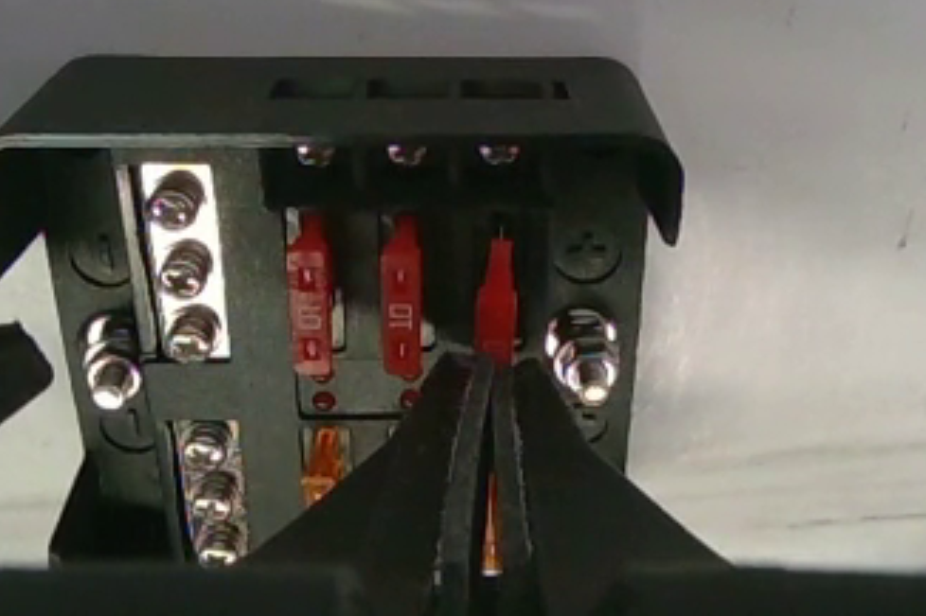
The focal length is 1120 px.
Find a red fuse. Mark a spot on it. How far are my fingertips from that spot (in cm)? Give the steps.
Where the fingertips would meet: pixel (468, 381), depth ≈ 14.9 cm
Red fuse: pixel (404, 239), depth ≈ 14.7 cm
Forward = object depth - fingertip depth = 14.7 - 14.9 = -0.2 cm
Right of the fingertips ≈ -0.8 cm
Down from the fingertips ≈ -1.9 cm
Total distance = sqrt(forward^2 + right^2 + down^2) = sqrt((-0.2)^2 + (-0.8)^2 + (-1.9)^2) = 2.1 cm
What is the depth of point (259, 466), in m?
0.162
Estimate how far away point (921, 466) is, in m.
0.203
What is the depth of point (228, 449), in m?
0.163
